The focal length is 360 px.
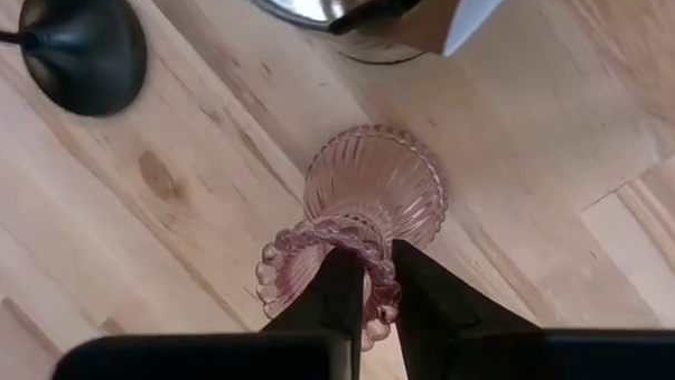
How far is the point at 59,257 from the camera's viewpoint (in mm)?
232

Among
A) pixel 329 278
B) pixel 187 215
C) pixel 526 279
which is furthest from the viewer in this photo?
pixel 187 215

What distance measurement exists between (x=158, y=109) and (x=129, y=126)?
0.021 m

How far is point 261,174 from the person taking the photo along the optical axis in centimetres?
19.0

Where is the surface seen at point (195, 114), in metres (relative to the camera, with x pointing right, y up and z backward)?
(-0.073, 0.039, -0.189)

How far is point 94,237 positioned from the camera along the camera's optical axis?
0.729 ft

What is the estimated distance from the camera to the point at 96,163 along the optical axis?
20.9 cm

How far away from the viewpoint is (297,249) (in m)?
0.101

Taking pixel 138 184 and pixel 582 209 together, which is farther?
pixel 138 184

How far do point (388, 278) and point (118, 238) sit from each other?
0.194 meters

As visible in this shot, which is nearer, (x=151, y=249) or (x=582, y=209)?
(x=582, y=209)

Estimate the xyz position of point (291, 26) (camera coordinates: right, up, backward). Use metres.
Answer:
(-0.021, 0.076, -0.168)

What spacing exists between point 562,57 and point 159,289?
0.244 metres

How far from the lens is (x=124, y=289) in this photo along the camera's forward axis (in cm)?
22.7

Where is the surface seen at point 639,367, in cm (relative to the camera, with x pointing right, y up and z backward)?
(3.0, -1.8, -3.5)

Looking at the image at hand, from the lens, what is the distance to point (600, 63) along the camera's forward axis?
0.146 meters

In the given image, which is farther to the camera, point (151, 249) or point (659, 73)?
point (151, 249)

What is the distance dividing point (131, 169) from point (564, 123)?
221 millimetres

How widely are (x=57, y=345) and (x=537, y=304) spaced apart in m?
0.305

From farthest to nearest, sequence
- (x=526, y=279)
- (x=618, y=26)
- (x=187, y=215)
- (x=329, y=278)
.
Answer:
(x=187, y=215)
(x=526, y=279)
(x=618, y=26)
(x=329, y=278)

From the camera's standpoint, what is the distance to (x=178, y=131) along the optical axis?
19.3cm

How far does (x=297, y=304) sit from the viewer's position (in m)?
0.066

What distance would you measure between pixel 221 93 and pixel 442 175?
0.381 ft
